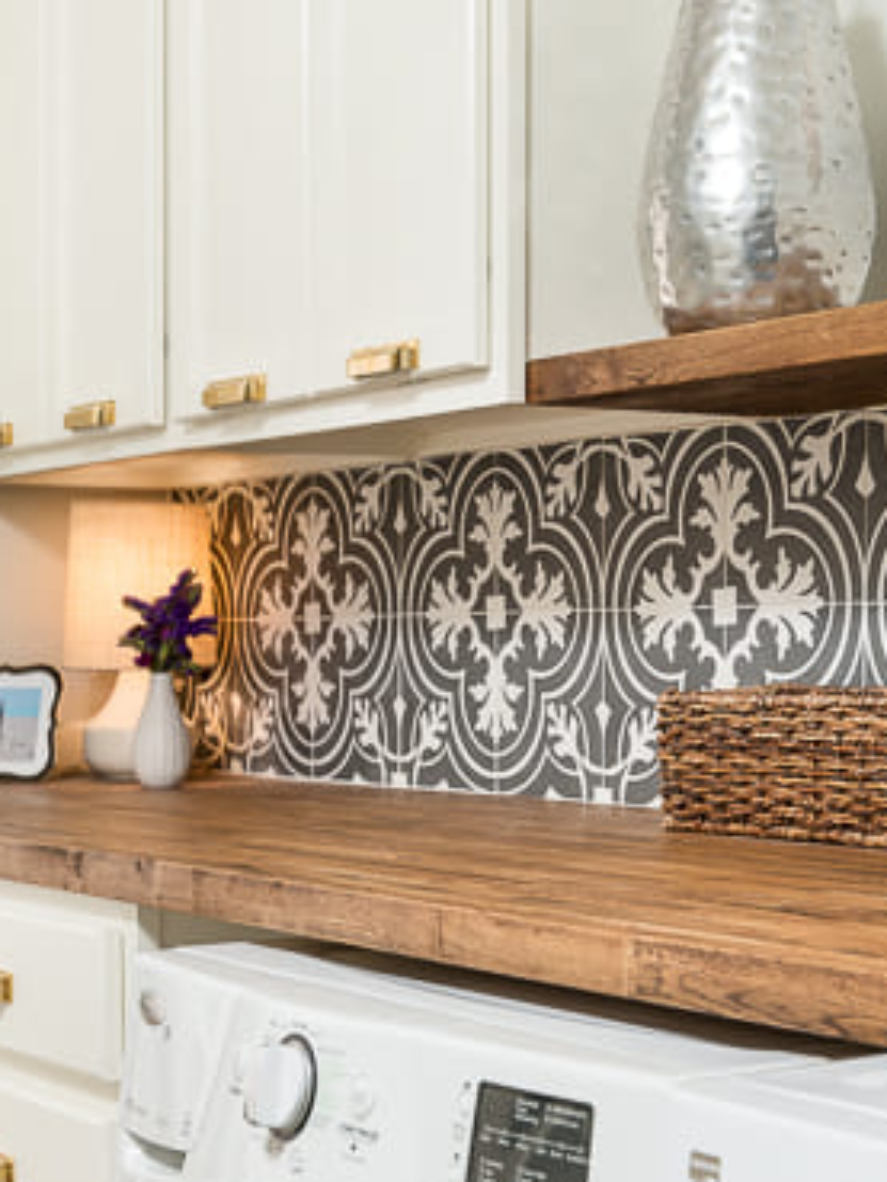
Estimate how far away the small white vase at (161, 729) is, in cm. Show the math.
Edges: (165, 670), (159, 789)
Physical size ≈ 14.7 cm
Size in the image = √((165 − 159)² + (789 − 670)²) = 119 px
Focal length ≈ 2300 px
Distance from the camera = focal length × physical size ÷ size in the image = 2300 × 14.7 ÷ 119 = 284.1 cm
